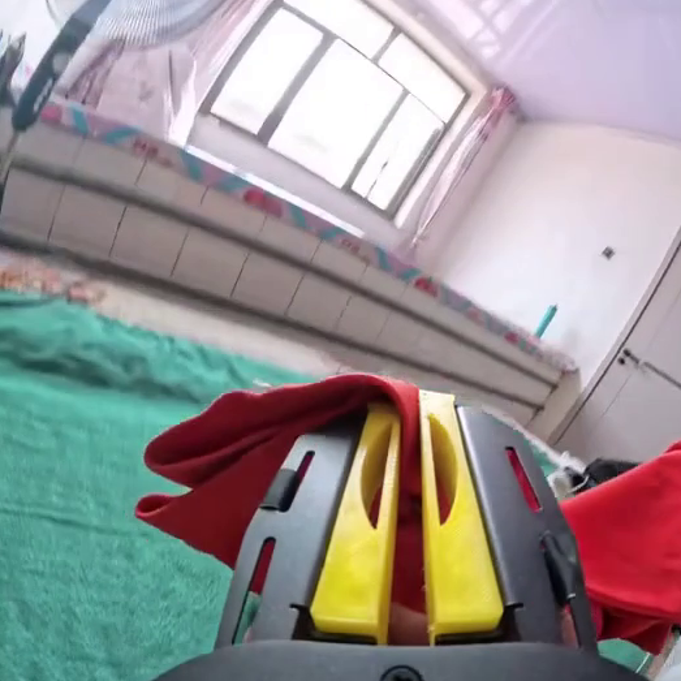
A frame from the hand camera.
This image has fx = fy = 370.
estimated depth of pixel <677, 168> (m) = 2.9
pixel <557, 281> distance from viewpoint (m) = 3.9
distance from camera to pixel <561, 382> (m) = 3.5
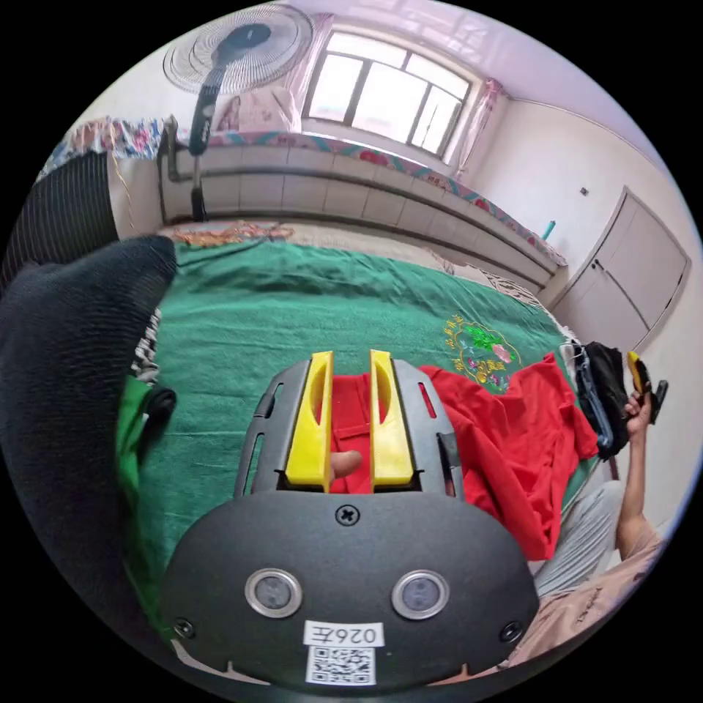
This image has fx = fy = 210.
estimated depth of pixel <403, 302> (m) = 0.6
pixel <493, 209> distance from viewpoint (m) = 1.4
distance from camera to pixel <453, 231> (m) = 1.6
